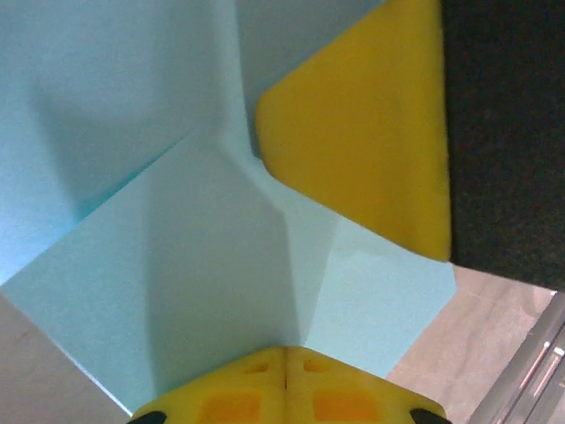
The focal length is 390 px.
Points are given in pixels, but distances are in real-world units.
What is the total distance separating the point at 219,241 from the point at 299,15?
48 millimetres

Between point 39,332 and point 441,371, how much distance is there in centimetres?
13.7

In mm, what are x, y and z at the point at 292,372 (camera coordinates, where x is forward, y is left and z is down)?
(75, -2, 31)

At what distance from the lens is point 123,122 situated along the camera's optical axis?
0.062 m

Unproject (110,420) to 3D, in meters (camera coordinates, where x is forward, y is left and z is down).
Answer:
(0.070, 0.032, 0.038)

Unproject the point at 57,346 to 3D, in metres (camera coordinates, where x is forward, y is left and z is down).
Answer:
(0.062, 0.037, 0.022)

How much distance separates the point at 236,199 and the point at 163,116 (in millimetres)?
21

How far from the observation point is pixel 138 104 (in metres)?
0.063

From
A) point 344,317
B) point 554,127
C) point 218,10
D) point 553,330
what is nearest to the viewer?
point 554,127

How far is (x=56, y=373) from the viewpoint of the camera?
0.063 metres

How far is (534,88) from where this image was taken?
4.1 cm

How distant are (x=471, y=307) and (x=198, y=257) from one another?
0.399 feet

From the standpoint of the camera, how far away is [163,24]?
0.208 ft

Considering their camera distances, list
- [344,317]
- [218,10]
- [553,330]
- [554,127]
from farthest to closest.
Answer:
[553,330]
[344,317]
[218,10]
[554,127]

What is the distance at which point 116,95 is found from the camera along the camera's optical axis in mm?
61

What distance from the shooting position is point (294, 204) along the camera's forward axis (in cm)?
8.7

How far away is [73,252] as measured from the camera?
61mm

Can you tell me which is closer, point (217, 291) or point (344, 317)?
point (217, 291)

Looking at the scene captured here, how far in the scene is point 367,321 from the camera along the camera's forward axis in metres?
0.112

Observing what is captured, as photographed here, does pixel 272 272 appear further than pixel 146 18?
Yes

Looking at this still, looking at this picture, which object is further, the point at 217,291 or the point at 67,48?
the point at 217,291

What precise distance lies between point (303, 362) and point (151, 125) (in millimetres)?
55
